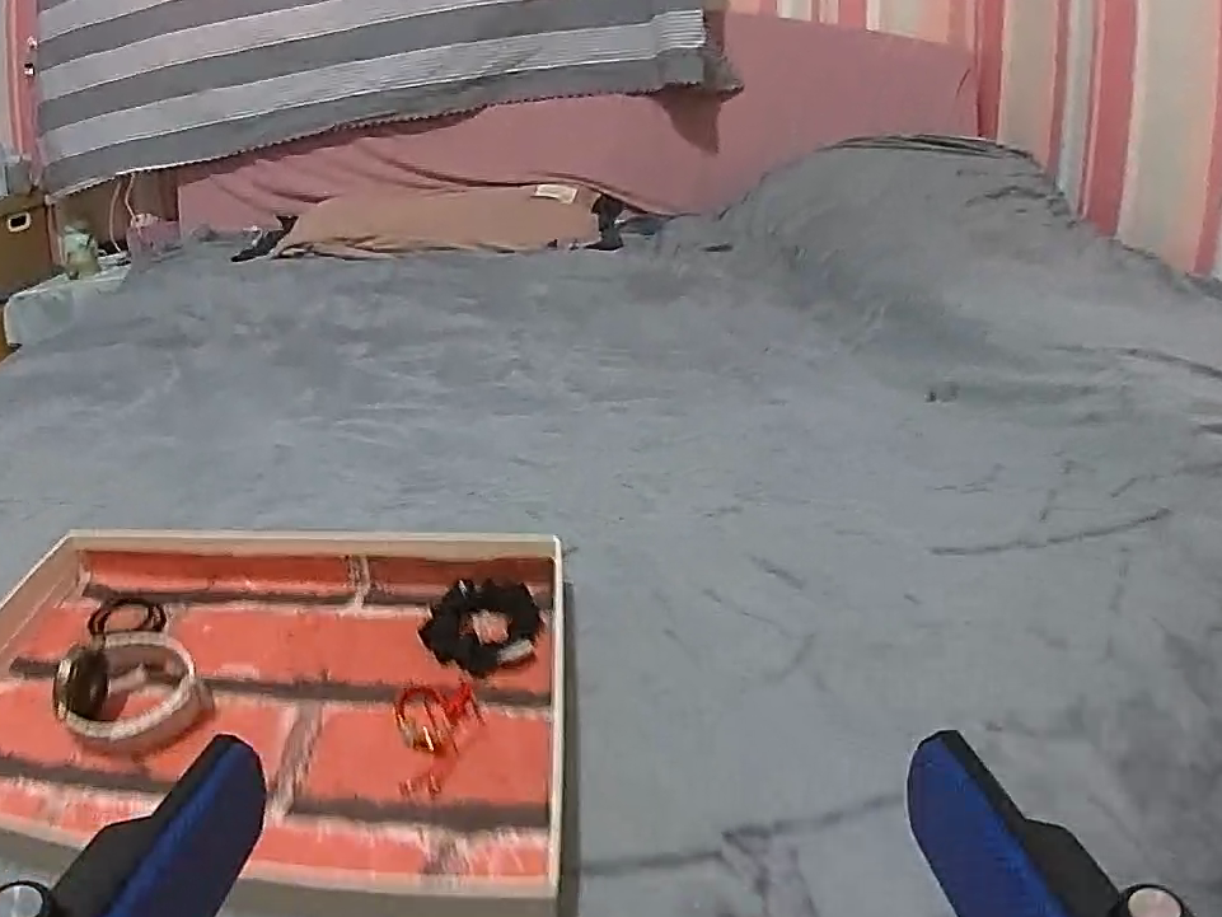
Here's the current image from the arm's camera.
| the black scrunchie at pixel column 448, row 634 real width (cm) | 5.8 |
